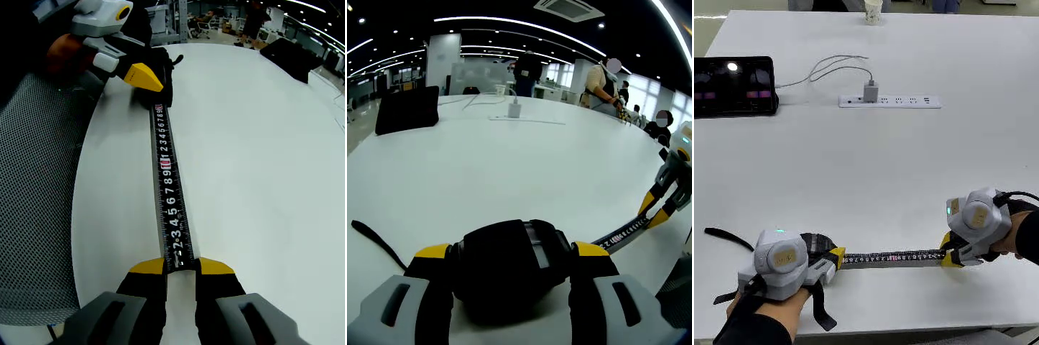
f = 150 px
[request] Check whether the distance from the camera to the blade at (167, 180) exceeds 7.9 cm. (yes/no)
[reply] yes
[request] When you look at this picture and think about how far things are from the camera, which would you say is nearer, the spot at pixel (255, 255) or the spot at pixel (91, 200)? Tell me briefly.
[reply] The spot at pixel (255, 255) is closest.
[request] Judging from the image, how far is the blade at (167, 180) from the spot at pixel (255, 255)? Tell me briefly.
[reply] About 11.4 cm apart.
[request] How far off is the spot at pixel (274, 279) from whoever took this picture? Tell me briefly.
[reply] Approximately 10.0 cm.
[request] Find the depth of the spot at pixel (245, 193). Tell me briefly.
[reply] 14.6 cm, roughly.
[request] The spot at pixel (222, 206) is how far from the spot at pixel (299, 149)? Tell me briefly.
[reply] About 15.5 cm apart.
